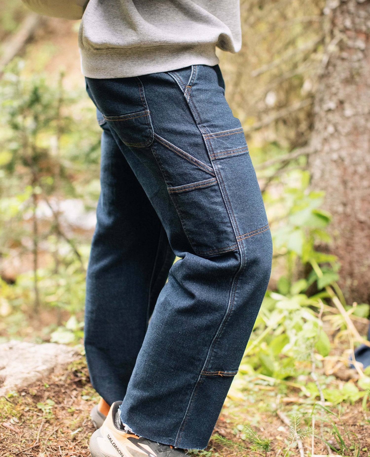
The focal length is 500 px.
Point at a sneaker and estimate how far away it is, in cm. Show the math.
Pixel: (99, 413)
Opposite edges: (95, 428), (103, 400)
Size in the image = √((103 - 95)² + (428 - 400)²) = 29 px
Actual size ≈ 8.3 cm
Depth = focal length · actual size / size in the image = 500 · 8.3 / 29 = 143.1 cm
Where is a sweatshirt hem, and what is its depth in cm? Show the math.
Pixel: (144, 59)
Opposite edges: (81, 65), (215, 54)
Size in the image = √((215 - 81)² + (65 - 54)²) = 134 px
Actual size ≈ 30.8 cm
Depth = focal length · actual size / size in the image = 500 · 30.8 / 134 = 114.9 cm
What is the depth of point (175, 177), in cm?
114.5
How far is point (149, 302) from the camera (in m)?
1.488
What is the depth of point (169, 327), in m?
1.170
